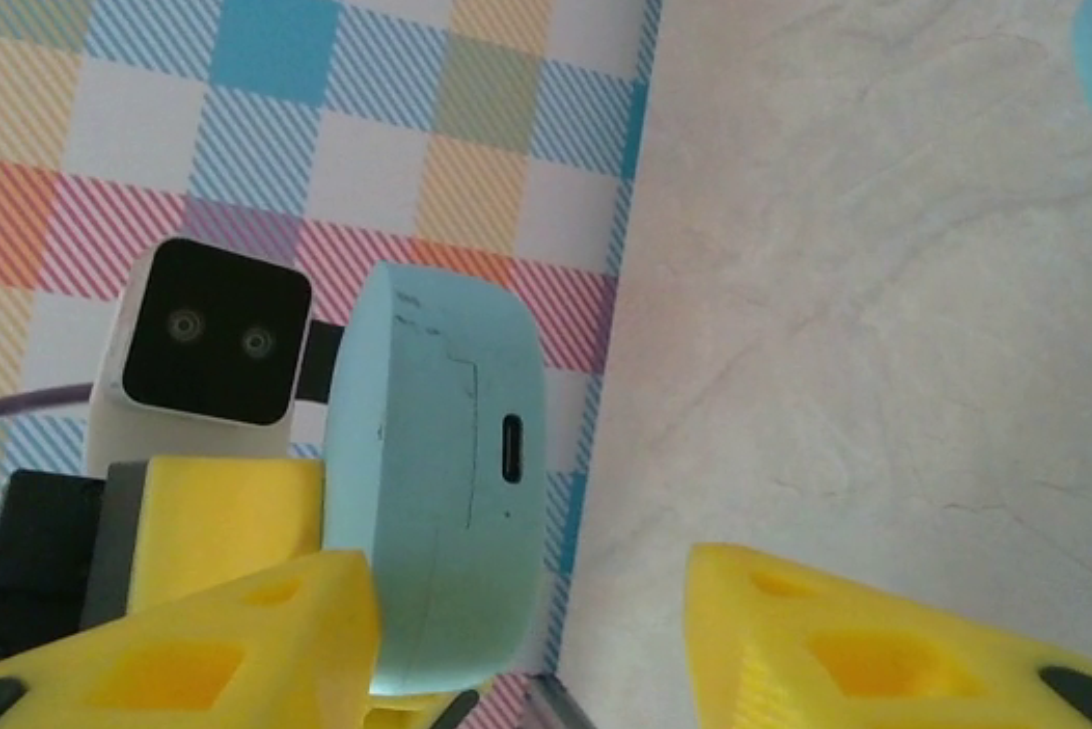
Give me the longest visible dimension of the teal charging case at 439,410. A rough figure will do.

54 mm

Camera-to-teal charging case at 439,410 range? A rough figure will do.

101 mm

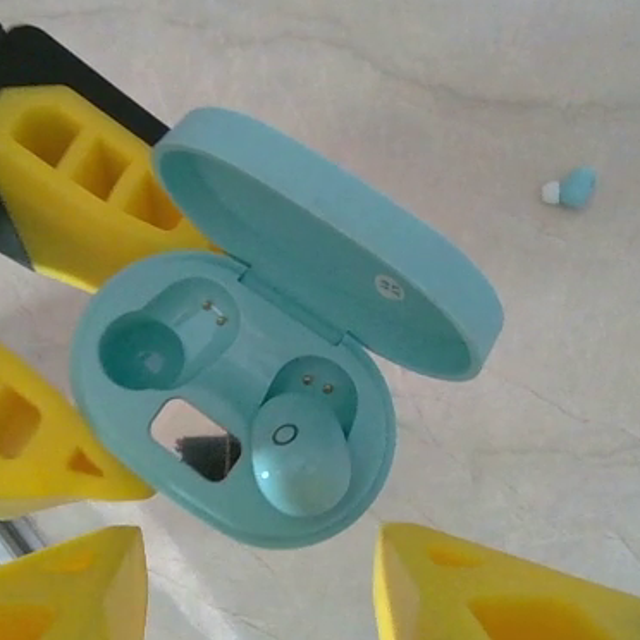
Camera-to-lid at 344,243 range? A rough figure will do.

98 mm

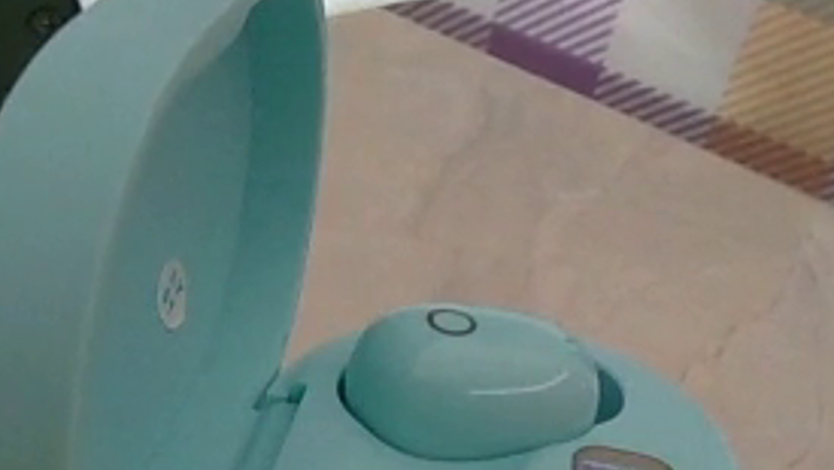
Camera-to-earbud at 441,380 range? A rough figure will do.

94 mm

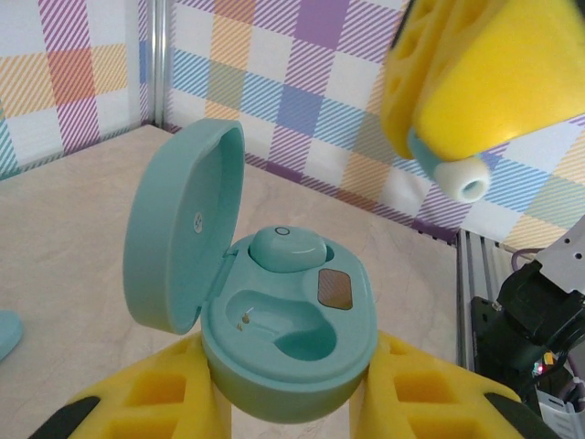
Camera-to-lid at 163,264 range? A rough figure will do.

62 mm

